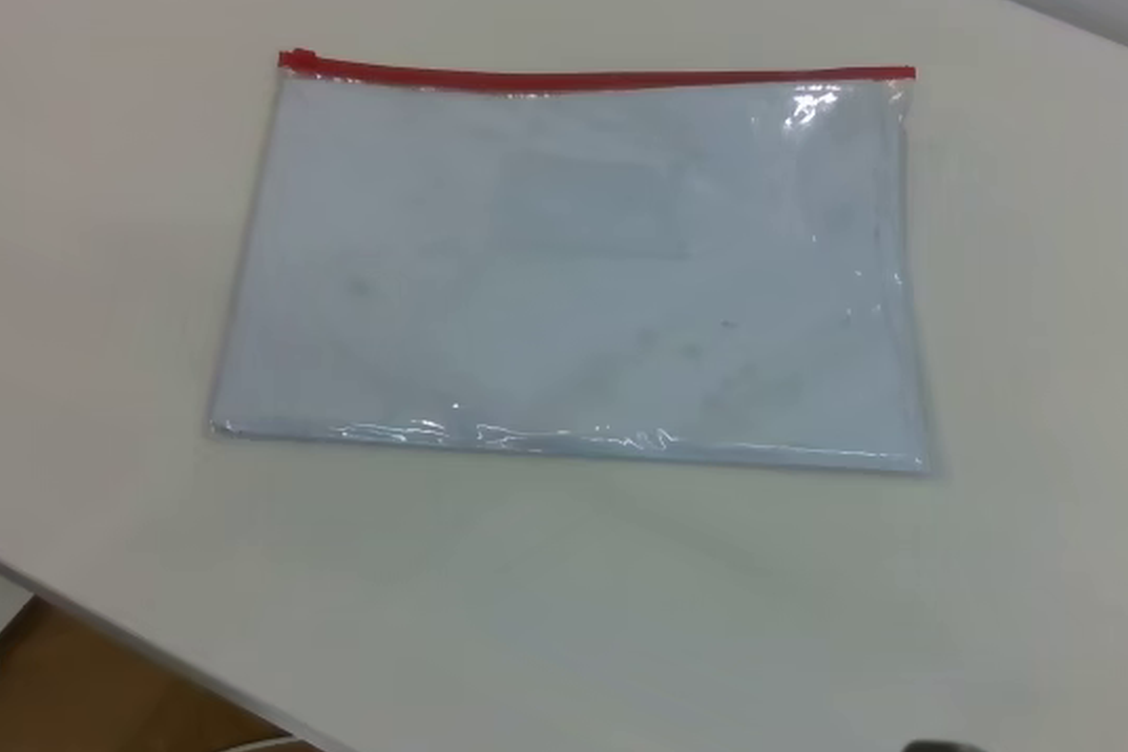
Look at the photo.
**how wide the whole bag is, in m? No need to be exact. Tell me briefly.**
Somewhere near 0.32 meters.

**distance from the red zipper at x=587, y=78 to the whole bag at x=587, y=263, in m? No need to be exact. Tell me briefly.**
The distance is about 0.13 meters.

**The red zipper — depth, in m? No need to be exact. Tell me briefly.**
The camera is 0.68 meters from the red zipper.

